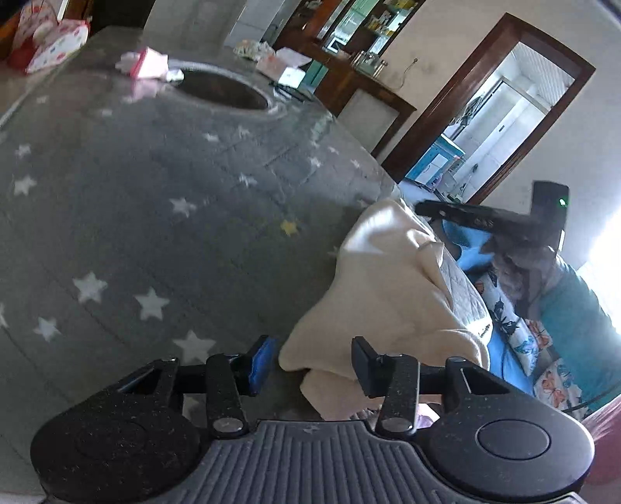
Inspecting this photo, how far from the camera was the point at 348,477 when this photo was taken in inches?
1.74

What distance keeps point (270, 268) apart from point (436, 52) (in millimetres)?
2589

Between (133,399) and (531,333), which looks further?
(531,333)

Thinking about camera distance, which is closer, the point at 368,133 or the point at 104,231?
the point at 104,231

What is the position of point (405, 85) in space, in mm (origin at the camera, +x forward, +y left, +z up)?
(2006, -797, 1604)

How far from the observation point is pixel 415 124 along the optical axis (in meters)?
2.023

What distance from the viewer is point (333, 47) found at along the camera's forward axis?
3264 millimetres

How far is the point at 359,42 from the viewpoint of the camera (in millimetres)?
2420

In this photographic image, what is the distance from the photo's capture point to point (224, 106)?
41.1 centimetres

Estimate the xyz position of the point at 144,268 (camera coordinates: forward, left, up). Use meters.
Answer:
(0.174, 0.115, 0.002)

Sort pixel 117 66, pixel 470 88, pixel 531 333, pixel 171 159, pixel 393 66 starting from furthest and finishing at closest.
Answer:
pixel 393 66, pixel 470 88, pixel 531 333, pixel 117 66, pixel 171 159

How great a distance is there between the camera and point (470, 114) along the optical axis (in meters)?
2.934

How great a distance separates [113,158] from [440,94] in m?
2.368

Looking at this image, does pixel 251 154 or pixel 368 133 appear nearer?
pixel 251 154

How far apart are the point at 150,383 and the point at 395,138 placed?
2520mm

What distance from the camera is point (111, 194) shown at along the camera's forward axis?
0.627ft

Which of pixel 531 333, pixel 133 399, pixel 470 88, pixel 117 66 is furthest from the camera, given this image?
pixel 470 88

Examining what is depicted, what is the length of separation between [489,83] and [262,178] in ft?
12.921

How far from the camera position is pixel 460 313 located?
36.9 cm

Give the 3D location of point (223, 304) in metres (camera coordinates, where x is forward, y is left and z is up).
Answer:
(0.192, 0.062, -0.022)

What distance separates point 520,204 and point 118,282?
2.002 m

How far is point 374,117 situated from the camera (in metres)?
2.294

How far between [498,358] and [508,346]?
195 mm
